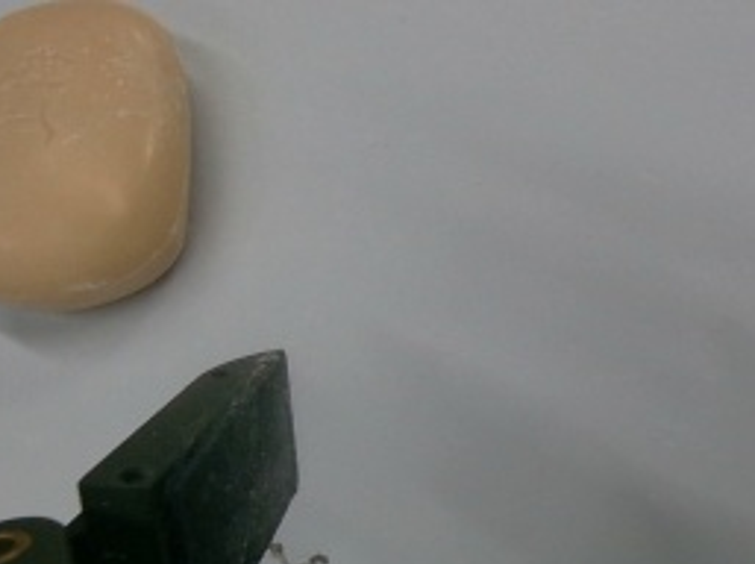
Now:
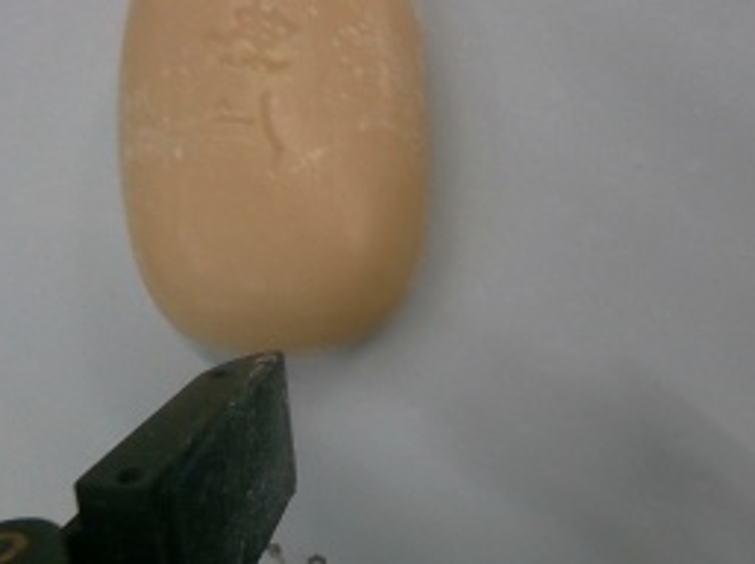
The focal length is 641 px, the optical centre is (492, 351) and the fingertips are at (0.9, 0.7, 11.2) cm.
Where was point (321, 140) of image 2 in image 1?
[85, 123]
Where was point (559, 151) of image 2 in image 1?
[308, 144]
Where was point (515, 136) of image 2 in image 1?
[273, 140]
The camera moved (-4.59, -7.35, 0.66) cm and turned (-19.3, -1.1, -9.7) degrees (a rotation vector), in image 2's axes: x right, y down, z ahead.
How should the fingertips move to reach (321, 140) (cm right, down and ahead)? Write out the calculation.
Match in image 1: (85, 123)
Lens distortion: small
Corrected for the turn = (85, 123) rotated by (19.3, 1.1, 9.7) degrees = (85, -247)
Parallax in y = -247 - 140 = -387 px
Pixels from centre = -247 - 351 = -598 px
Depth = (focal length × move down - pixels from centre × move ahead) / parallax = (641 × (-7.35) - (-598) × 0.66) / (-387) = (-4711.35 - (-394.68)) / (-387) = -4316.67 / (-387) = 11.2 cm
Right of the camera = (x - centre x) × depth / focal length = (321 - 492) × 11.2 / 641 = -3.0 cm
Down from the camera = (y - centre y) × depth / focal length = (140 - 351) × 11.2 / 641 = -3.7 cm
From the fingertips = (right, down, depth) - fingertips = (-3.0, -3.7, 11.2) - (0.9, 0.7, 11.2) = (-3.9, -4.4, 0.0) cm
Between the fingers? no
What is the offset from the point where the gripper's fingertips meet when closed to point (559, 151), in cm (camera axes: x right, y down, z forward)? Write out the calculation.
Match in image 1: (308, 144)
Lens distortion: small
Corrected for the turn = (308, 144) rotated by (19.3, 1.1, 9.7) degrees = (351, -168)
Parallax in y = -168 - 151 = -319 px
Pixels from centre = -168 - 351 = -519 px
Depth = (focal length × move down - pixels from centre × move ahead) / parallax = (641 × (-7.35) - (-519) × 0.66) / (-319) = (-4711.35 - (-342.54)) / (-319) = -4368.81 / (-319) = 13.7 cm
Right of the camera = (x - centre x) × depth / focal length = (559 - 492) × 13.7 / 641 = 1.4 cm
Down from the camera = (y - centre y) × depth / focal length = (151 - 351) × 13.7 / 641 = -4.3 cm
From the fingertips = (right, down, depth) - fingertips = (1.4, -4.3, 13.7) - (0.9, 0.7, 11.2) = (0.5, -5.0, 2.5) cm
Between the fingers? no
